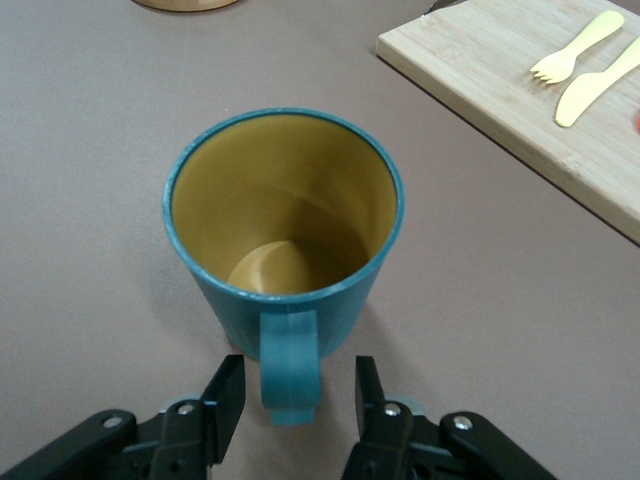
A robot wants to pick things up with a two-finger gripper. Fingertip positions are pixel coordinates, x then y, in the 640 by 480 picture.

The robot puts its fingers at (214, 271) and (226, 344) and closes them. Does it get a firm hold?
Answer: No

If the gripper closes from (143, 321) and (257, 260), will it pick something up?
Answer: Yes

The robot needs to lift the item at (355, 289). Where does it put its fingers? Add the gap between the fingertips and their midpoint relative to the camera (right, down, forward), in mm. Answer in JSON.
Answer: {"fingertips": [[161, 246], [382, 322]], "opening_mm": 90, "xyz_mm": [-21, 14, 145]}

